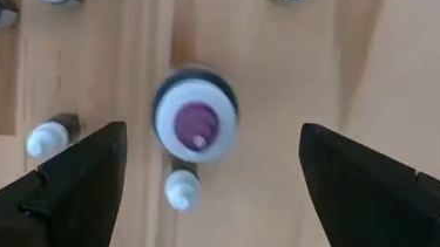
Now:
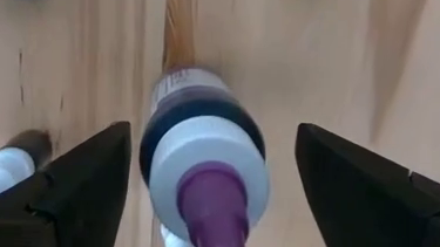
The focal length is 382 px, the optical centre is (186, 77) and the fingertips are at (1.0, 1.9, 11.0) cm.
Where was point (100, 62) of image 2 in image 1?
[121, 60]
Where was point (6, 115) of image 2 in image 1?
[45, 101]
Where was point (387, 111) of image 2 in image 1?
[352, 103]
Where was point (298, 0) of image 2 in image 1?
[276, 13]
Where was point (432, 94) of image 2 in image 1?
[388, 91]
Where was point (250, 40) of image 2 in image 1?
[239, 43]
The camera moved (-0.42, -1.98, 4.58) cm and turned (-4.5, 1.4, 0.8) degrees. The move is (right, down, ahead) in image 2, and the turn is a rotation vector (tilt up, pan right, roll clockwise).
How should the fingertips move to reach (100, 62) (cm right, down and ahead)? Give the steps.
Same point in image 1: (121, 60)
Lens distortion: small
With the camera's turn undone = (121, 60) rotated by (4.5, -1.4, -0.8) degrees = (110, 31)
Disparity in y = 31 − 62 = -31 px
Pixels from centre = 31 − 77 = -46 px
Depth = (focal length × move down − pixels from centre × move ahead) ÷ disparity = (382 × (-1.98) − (-46) × 4.58) ÷ (-31) = (-756.36 − (-210.68)) ÷ (-31) = -545.68 ÷ (-31) = 17.6 cm
Right of the camera = (x − centre x) × depth ÷ focal length = (100 − 186) × 17.6 ÷ 382 = -4.0 cm
Down from the camera = (y − centre y) × depth ÷ focal length = (62 − 77) × 17.6 ÷ 382 = -0.7 cm
Offset = (right, down, depth) − fingertips = (-4.0, -0.7, 17.6) − (1.0, 1.9, 11.0) = (-5.0, -2.6, 6.6) cm
Would closing now pinch that exact spot? no
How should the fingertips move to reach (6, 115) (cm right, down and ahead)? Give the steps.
Same point in image 1: (45, 101)
Lens distortion: small
With the camera's turn undone = (45, 101) rotated by (4.5, -1.4, -0.8) degrees = (35, 73)
Disparity in y = 73 − 115 = -42 px
Pixels from centre = 73 − 77 = -4 px
Depth = (focal length × move down − pixels from centre × move ahead) ÷ disparity = (382 × (-1.98) − (-4) × 4.58) ÷ (-42) = (-756.36 − (-18.32)) ÷ (-42) = -738.04 ÷ (-42) = 17.6 cm
Right of the camera = (x − centre x) × depth ÷ focal length = (6 − 186) × 17.6 ÷ 382 = -8.3 cm
Down from the camera = (y − centre y) × depth ÷ focal length = (115 − 77) × 17.6 ÷ 382 = 1.8 cm
Offset = (right, down, depth) − fingertips = (-8.3, 1.8, 17.6) − (1.0, 1.9, 11.0) = (-9.3, -0.1, 6.6) cm
Would closing now pinch that exact spot? no
